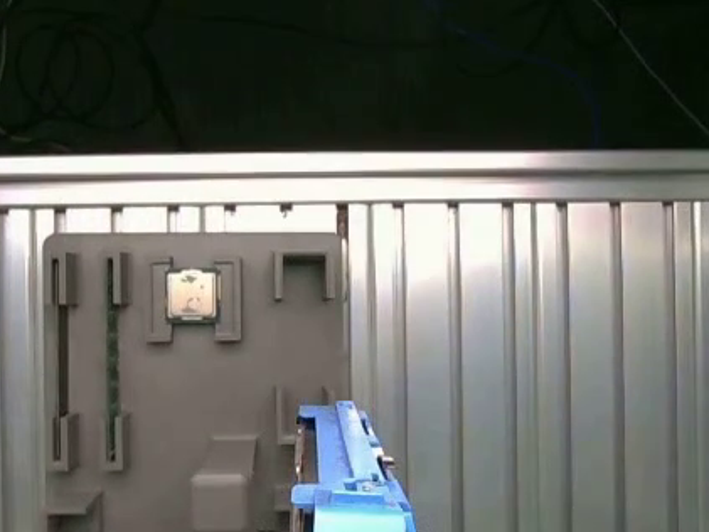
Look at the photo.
The estimated depth of the table at (612,396) from the camera is 19.2 inches.
In terms of distance to the camera, between the grey fixture plate at (192,396) and point (460,147) the larger belongs to point (460,147).
The depth at the disk at (351,470) is 6.3 inches.
When point (507,133) and point (647,194) are compared by camera distance, the farther is point (507,133).
The image puts point (415,357) at a depth of 18.7 inches.
Checking point (618,303) against point (514,9), the farther from the camera turns out to be point (514,9).
